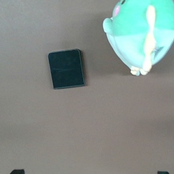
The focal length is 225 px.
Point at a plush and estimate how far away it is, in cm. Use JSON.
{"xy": [144, 27], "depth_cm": 31.5}
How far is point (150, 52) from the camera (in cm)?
32.4
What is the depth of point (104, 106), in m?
0.534
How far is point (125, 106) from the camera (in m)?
0.534
